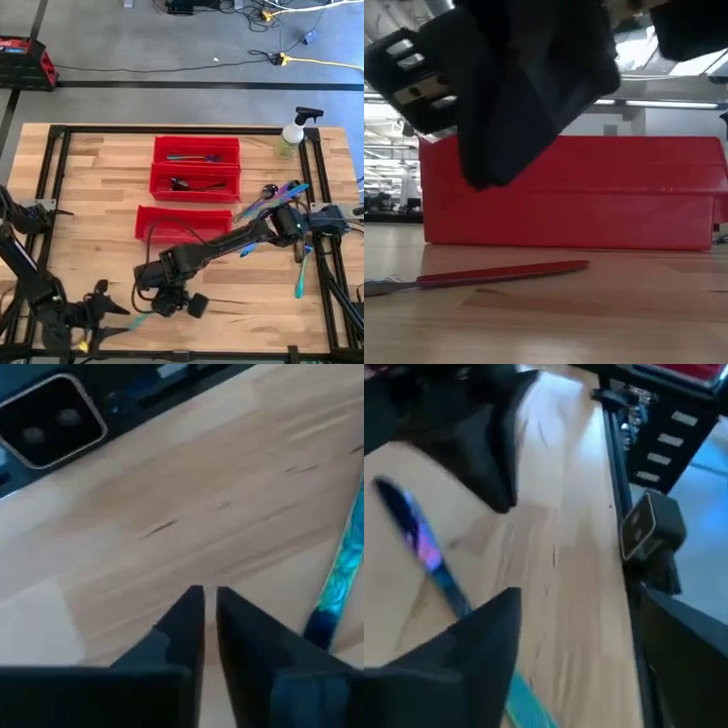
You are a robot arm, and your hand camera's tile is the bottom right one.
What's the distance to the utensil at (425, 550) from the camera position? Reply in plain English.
Relative to the camera, the utensil at (425, 550) sits at a depth of 23.4 cm.
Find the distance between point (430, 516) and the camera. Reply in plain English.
In this image, the depth of point (430, 516) is roughly 25.8 cm.
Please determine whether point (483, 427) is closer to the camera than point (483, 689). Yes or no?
No
